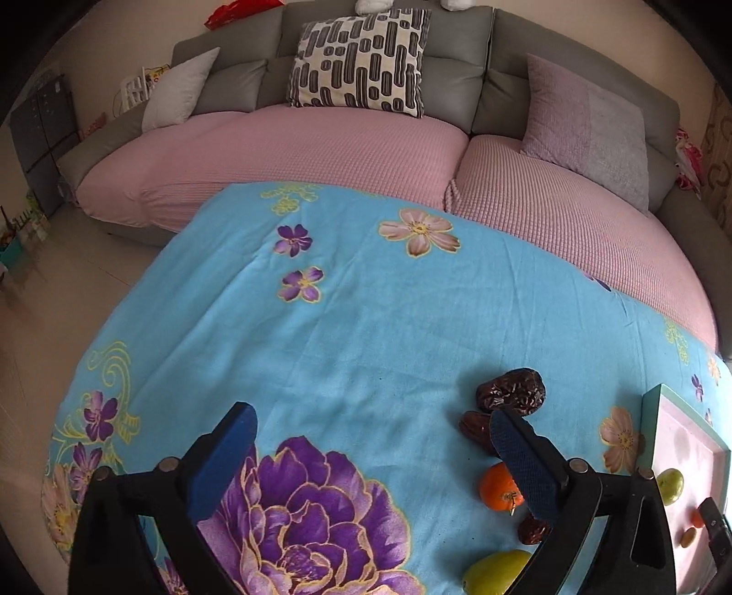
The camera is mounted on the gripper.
- the spot at 279,431 observed depth: 7.0 inches
- deeper of the spot at 283,277 and the spot at 418,423: the spot at 283,277
- estimated 3D distance, the spot at 418,423 to the spot at 283,277: 6.9 inches
- nearest to cam (the spot at 223,140|the spot at 320,560): the spot at 320,560
